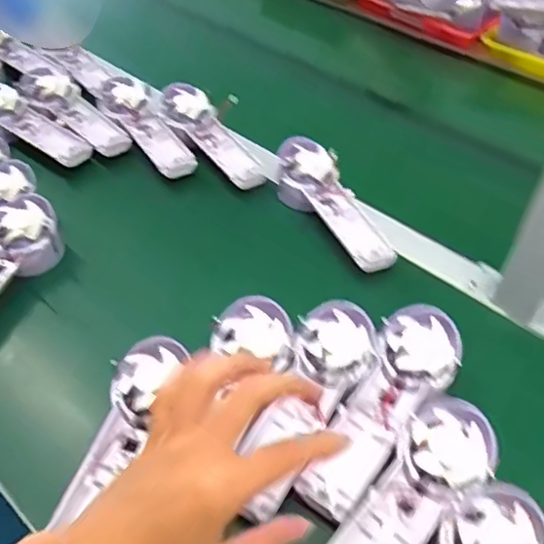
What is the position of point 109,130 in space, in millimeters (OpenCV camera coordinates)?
(-193, -169, 694)

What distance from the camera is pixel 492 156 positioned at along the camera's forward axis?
107.1 centimetres

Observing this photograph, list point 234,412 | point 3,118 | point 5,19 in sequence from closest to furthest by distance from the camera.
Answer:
point 234,412 < point 3,118 < point 5,19

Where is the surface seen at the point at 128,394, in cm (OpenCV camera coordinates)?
(-10.6, 9.0, 42.8)

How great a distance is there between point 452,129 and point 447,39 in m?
0.217

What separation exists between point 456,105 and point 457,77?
0.171ft

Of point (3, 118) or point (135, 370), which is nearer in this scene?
point (135, 370)

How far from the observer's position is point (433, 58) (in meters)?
1.041

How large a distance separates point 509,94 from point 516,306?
24.61 inches

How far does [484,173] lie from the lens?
1.078 m

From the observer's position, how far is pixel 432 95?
1.078m

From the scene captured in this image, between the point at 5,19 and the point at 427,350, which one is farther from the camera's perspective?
the point at 5,19

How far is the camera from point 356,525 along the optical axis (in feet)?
1.272

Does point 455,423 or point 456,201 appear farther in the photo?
point 456,201

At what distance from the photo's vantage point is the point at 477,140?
42.10 inches

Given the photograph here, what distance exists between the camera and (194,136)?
2.199ft

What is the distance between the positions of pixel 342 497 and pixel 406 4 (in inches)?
32.18

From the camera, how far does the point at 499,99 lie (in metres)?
1.025

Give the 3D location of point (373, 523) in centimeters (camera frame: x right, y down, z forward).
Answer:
(6.8, 16.8, 38.9)

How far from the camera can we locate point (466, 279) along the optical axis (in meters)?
0.558

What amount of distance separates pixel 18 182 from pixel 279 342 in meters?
0.336

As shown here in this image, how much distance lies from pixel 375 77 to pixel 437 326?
766mm

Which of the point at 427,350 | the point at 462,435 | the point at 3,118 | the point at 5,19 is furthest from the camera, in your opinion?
the point at 5,19
